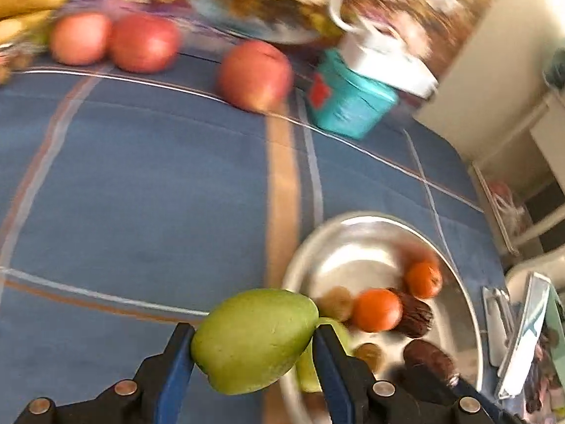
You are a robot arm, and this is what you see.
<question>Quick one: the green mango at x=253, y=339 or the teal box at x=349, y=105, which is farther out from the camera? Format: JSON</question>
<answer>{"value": "teal box"}</answer>
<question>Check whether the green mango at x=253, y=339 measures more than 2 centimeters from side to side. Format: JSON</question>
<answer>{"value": true}</answer>
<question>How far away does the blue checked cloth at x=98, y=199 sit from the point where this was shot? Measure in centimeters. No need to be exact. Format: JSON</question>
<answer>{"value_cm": 20}</answer>
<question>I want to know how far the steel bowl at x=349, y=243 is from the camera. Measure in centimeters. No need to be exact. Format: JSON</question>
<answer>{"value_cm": 24}</answer>
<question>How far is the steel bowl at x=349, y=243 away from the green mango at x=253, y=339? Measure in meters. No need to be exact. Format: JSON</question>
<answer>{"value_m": 0.17}</answer>
